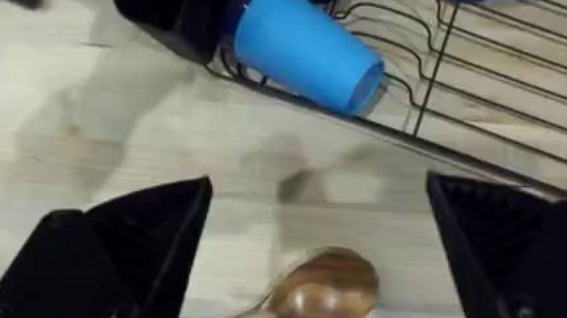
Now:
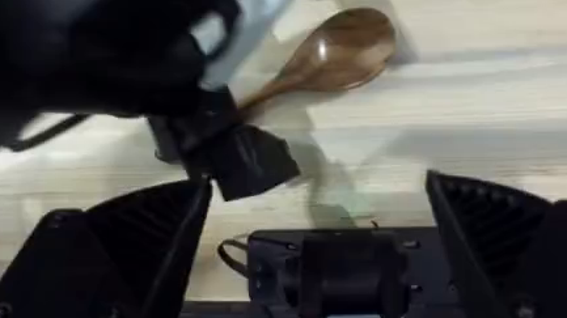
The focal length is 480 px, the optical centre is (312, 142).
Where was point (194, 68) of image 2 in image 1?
out of view
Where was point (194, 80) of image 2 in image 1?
out of view
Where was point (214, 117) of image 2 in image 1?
out of view
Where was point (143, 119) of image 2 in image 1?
out of view
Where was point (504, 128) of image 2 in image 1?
out of view
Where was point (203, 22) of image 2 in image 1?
out of view
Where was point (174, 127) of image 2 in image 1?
out of view
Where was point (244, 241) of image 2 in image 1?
out of view
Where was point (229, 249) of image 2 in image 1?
out of view
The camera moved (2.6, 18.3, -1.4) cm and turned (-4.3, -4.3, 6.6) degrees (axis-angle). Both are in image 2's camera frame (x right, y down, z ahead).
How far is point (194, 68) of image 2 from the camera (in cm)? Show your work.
In image 1: out of view, so can't triangulate
Depth by eye ≈ 24.9 cm
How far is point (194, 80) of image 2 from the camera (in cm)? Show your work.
In image 1: out of view, so can't triangulate
Depth by eye ≈ 26.3 cm
